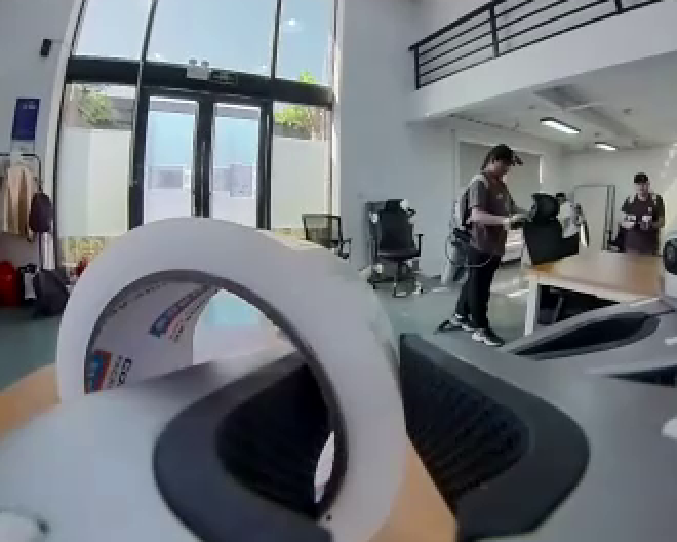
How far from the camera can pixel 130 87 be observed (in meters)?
2.951

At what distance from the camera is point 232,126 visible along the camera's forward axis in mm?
3615

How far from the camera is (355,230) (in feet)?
14.164

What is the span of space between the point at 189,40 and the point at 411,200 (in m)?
3.879

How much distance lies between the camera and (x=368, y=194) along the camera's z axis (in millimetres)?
4274

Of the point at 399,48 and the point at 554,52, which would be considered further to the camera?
the point at 399,48

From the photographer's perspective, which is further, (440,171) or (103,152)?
(440,171)

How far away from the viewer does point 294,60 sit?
3631 millimetres

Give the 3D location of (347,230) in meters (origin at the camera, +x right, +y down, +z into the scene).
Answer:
(0.125, -0.545, 4.261)

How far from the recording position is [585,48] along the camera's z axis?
6.331 feet

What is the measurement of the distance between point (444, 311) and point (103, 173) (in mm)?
4194

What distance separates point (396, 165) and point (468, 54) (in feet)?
6.221

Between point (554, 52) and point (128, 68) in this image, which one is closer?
point (554, 52)

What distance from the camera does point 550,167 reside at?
552.1 centimetres

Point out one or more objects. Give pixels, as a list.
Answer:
- printed cardboard core (142, 343)

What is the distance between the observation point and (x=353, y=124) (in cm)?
395.9

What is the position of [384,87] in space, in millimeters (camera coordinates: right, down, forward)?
(669, -2692, 3997)

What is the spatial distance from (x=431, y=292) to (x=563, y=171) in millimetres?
4953
